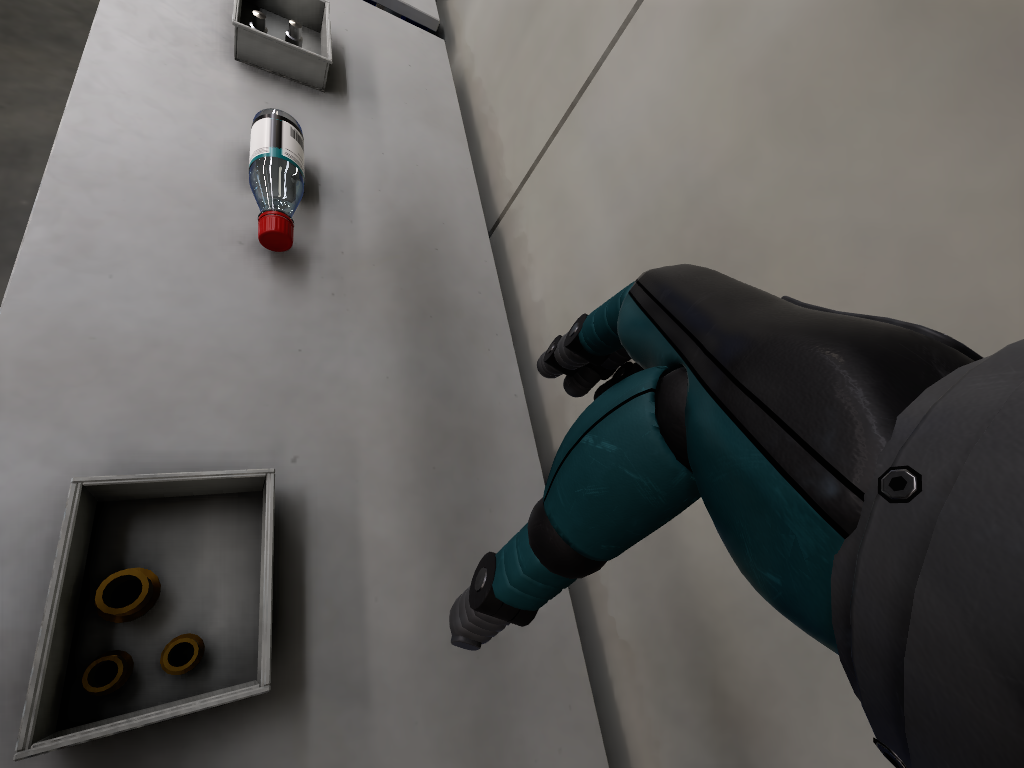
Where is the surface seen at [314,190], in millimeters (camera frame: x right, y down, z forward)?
(-257, -252, 578)

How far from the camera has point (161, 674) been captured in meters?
0.313

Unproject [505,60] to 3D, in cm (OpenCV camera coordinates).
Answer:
(-1.2, -58.3, 80.1)

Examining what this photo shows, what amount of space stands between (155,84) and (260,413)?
1.452ft

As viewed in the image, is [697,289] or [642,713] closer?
[697,289]

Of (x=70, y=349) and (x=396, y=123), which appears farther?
(x=396, y=123)

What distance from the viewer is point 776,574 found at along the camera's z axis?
0.061 meters

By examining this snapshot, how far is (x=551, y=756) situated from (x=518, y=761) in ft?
0.117

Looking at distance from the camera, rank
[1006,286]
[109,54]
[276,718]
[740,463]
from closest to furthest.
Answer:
1. [740,463]
2. [1006,286]
3. [276,718]
4. [109,54]

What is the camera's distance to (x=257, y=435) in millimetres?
415

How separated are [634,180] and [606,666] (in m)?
0.566

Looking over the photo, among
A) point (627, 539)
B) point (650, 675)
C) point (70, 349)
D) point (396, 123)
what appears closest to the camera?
point (627, 539)

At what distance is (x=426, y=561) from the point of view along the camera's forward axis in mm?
439

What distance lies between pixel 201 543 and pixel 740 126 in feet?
1.927

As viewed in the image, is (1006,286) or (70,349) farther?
(70,349)

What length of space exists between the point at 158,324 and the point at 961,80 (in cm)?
64.4

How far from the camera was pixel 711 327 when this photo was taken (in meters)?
0.085

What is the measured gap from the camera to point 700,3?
45.0 centimetres

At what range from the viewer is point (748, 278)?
39.3 cm

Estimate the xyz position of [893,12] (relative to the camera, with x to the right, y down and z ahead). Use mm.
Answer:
(268, -261, 312)

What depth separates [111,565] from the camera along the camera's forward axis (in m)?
0.325

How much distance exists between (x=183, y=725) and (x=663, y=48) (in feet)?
2.448

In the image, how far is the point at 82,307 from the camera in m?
0.392
